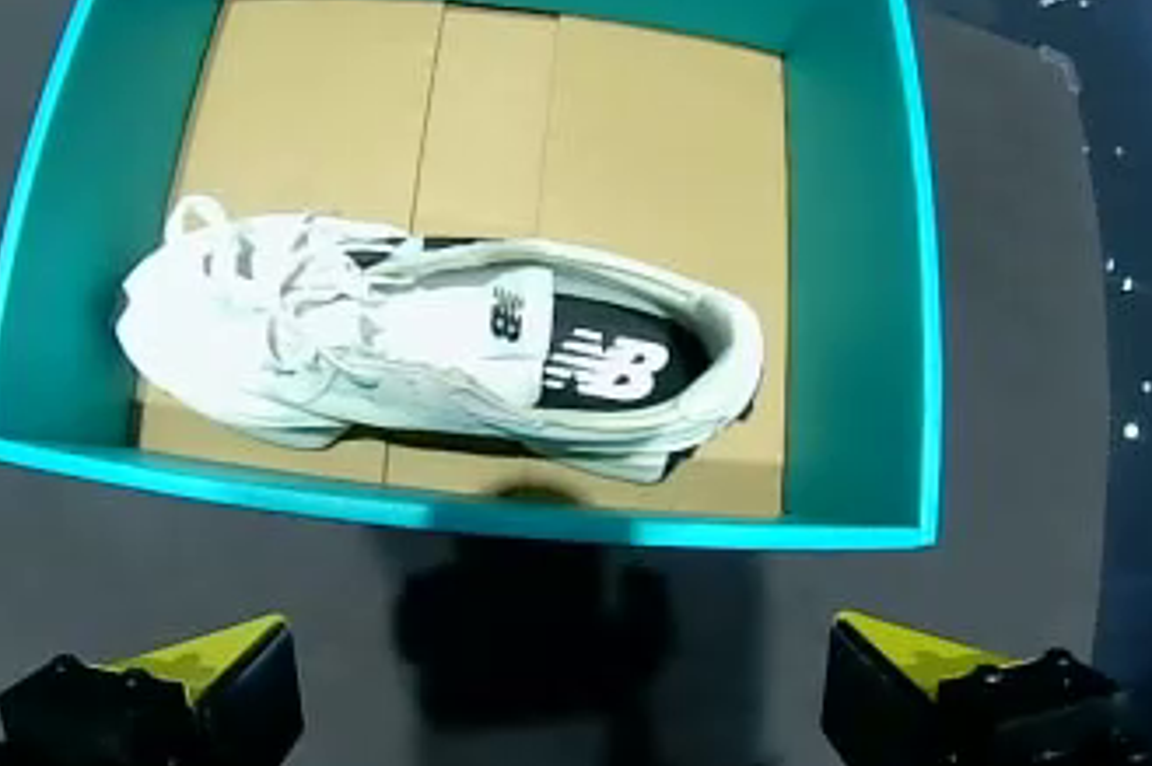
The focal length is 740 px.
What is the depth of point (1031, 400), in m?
0.425
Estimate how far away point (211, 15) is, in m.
0.380
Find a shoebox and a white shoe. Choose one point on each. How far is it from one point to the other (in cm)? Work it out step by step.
Shoebox: pixel (845, 225), depth ≈ 34.0 cm
White shoe: pixel (425, 348), depth ≈ 27.9 cm
Difference in the image plane ≈ 20.0 cm
Depth difference = 34.0 - 27.9 = 6.1 cm
Distance = √(difference in the image plane² + depth difference²) = √(20.0² + 6.1²) = 20.9 cm
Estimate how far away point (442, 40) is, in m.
0.400
